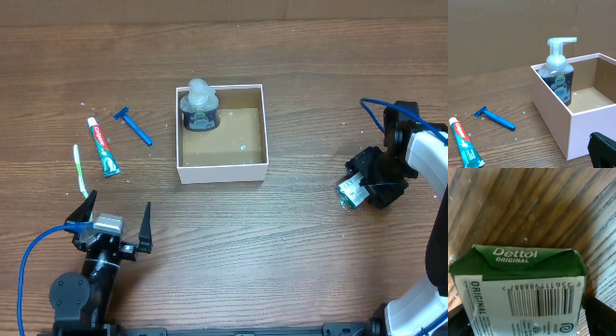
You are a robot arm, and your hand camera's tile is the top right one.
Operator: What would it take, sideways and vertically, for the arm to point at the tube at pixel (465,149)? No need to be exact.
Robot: left by 92 mm; down by 162 mm
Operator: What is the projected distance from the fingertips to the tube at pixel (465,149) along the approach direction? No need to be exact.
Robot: about 129 mm
